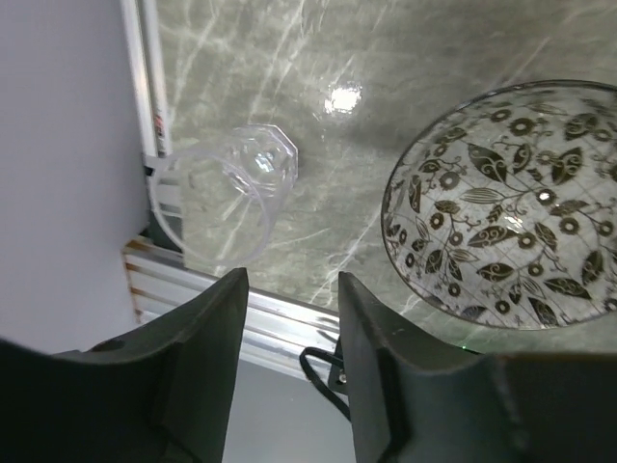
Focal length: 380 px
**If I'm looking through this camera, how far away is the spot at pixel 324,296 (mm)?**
289 mm

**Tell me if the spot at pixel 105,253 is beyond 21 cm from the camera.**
yes

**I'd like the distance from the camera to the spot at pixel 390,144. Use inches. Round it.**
8 in

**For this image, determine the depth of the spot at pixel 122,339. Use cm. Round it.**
8 cm

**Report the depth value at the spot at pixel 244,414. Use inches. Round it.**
17 in

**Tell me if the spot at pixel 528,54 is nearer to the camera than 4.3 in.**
no

